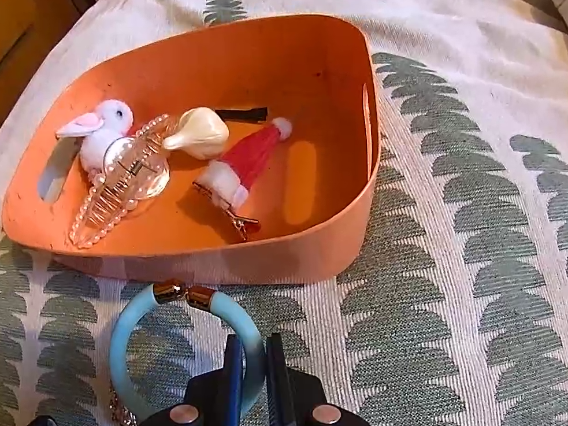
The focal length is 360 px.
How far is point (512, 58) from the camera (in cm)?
20.8
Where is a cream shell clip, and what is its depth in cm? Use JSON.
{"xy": [199, 134], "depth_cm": 20.0}
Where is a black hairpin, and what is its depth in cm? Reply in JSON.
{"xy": [240, 115], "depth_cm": 22.6}
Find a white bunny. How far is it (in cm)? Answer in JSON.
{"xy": [104, 134], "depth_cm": 21.4}
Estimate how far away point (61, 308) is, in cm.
20.6
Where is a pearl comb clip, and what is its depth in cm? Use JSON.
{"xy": [118, 186], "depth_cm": 19.9}
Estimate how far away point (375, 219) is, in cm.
17.0
